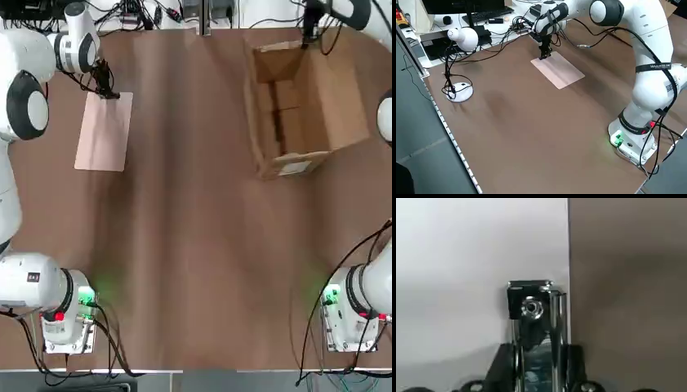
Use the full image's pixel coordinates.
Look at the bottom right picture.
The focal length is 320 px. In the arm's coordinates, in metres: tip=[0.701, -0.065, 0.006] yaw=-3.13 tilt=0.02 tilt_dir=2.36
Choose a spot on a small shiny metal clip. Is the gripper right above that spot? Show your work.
Small shiny metal clip: at (535, 328)
Spot straight below the gripper: (542, 362)
Offset right in the picture ≈ -0.003 m
Offset up in the picture ≈ 0.021 m
Picture right, in the arm's axes = (cos(yaw), sin(yaw)) = (cos(-3.13), sin(-3.13)) = (-1.000, -0.012)
Picture up, in the arm's axes = (-sin(yaw), cos(yaw)) = (0.012, -1.000)
Move = offset right × picture right + offset up × picture up = -0.003 × (-1.000, -0.012) + 0.021 × (0.012, -1.000) = (0.003, -0.021) m
Target = tip + move = (0.701, -0.065) + (0.003, -0.021) = (0.704, -0.086) m
Length of the move = √(0.003² + (-0.021)²) = 0.021 m
Lined up (within 0.02 m)? 0.021 ≥ 0.02, so no
